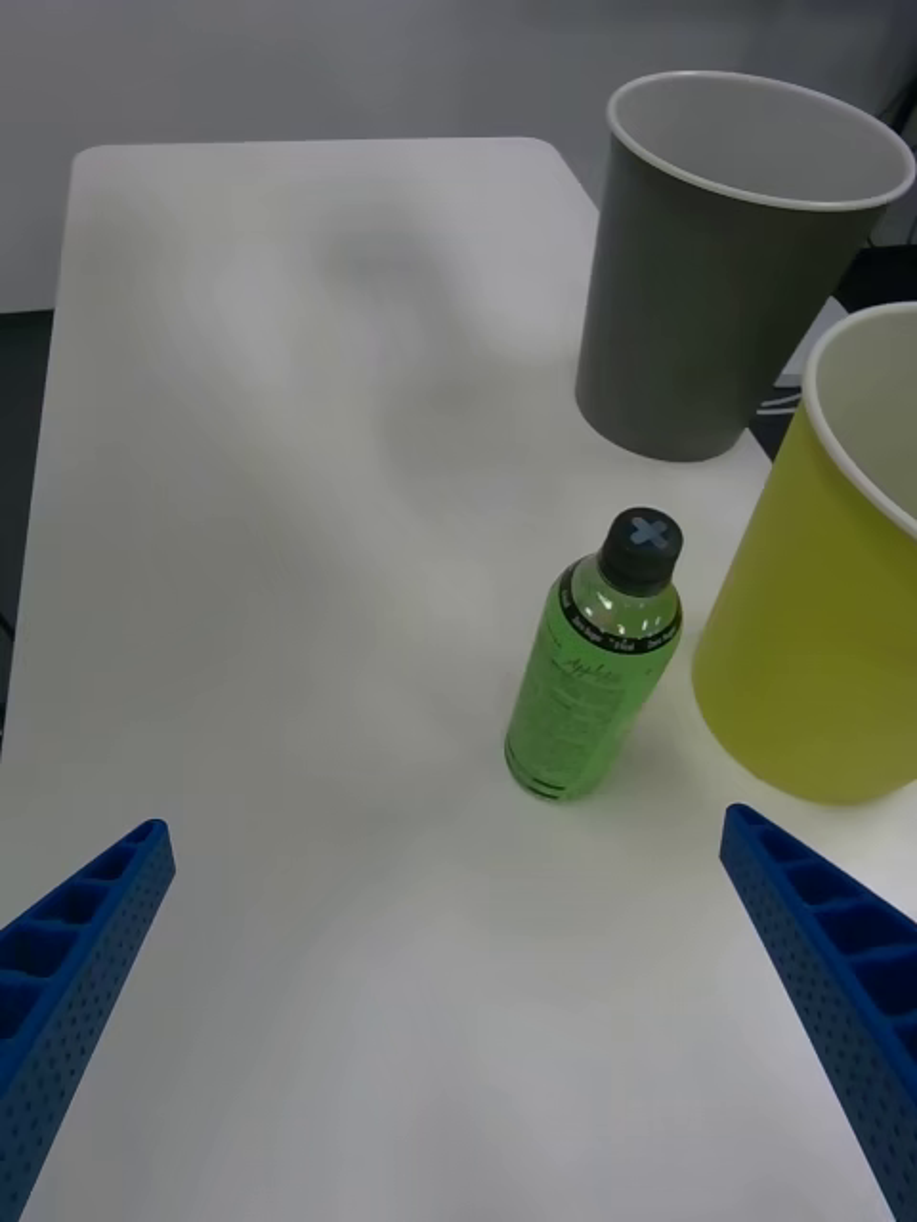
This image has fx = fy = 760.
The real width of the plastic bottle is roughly 6 cm.
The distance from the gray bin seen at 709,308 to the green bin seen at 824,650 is 27 cm.
